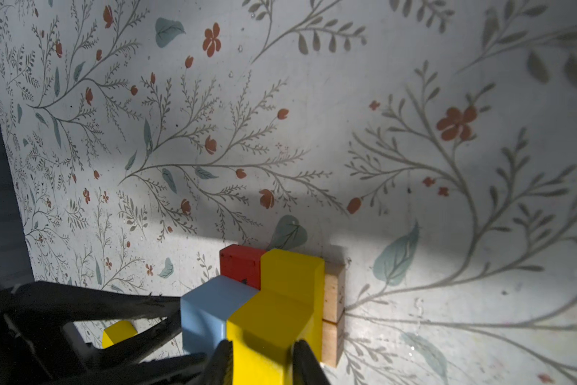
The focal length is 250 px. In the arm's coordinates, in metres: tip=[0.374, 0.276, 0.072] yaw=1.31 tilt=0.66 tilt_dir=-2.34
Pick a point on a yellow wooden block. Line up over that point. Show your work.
Yellow wooden block: pixel (291, 272)
Spot straight below the gripper: (262, 351)
Gap right in the picture ≈ -0.003 m
Gap up in the picture ≈ 0.019 m
Picture right, in the arm's axes = (cos(yaw), sin(yaw)) = (cos(1.31), sin(1.31)) = (0.258, 0.966)
Picture up, in the arm's axes = (-sin(yaw), cos(yaw)) = (-0.966, 0.258)
Move = gap right × picture right + gap up × picture up = -0.003 × (0.258, 0.966) + 0.019 × (-0.966, 0.258) = (-0.019, 0.002) m
Goal = tip + move = (0.374, 0.276) + (-0.019, 0.002) = (0.355, 0.278) m
Distance to move = √((-0.019)² + 0.002²) = 0.019 m
Lined up before moving (within 0.02 m)? 0.019 < 0.02, so yes
